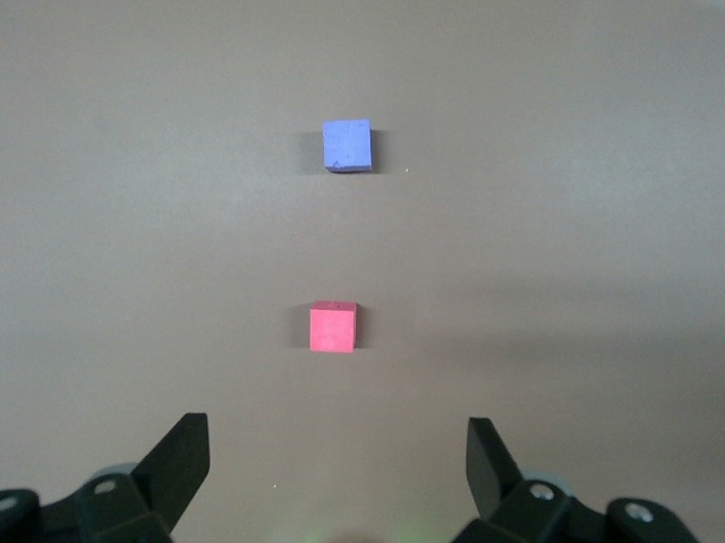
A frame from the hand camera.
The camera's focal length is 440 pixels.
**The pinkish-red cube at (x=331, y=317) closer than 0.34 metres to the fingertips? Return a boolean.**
False

